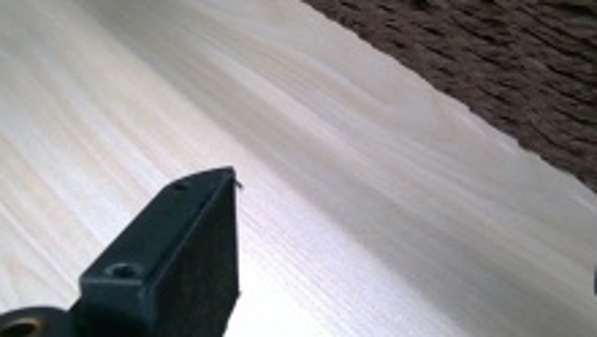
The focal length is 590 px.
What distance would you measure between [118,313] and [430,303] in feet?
0.50

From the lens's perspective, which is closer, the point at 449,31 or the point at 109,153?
the point at 449,31

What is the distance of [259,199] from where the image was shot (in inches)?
9.71

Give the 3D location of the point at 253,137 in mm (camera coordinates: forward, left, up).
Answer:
(260, 19, 14)

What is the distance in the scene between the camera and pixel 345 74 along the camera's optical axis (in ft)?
0.83

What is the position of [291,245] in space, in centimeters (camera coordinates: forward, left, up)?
(23.3, 0.2, -3.0)

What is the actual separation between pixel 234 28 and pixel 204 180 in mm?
204

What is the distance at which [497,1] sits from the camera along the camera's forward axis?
0.14 metres

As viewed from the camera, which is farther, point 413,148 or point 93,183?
point 93,183

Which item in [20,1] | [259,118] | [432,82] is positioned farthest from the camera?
[20,1]

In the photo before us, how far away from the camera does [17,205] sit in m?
0.30

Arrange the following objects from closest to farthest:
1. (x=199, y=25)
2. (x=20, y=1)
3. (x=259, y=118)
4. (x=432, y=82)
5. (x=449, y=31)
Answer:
(x=449, y=31)
(x=432, y=82)
(x=259, y=118)
(x=199, y=25)
(x=20, y=1)

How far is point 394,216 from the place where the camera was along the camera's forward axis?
221 millimetres

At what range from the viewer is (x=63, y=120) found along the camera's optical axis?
0.31 m

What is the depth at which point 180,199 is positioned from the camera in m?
0.09

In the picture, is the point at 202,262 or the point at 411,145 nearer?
the point at 202,262

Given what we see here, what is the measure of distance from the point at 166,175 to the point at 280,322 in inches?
3.47

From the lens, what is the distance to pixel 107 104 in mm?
301

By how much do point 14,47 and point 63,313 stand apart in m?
0.32

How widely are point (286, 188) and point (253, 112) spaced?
0.04 m

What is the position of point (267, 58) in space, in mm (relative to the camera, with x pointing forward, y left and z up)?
(273, 14, 50)

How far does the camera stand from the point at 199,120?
0.28 meters

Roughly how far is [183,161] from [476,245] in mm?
134
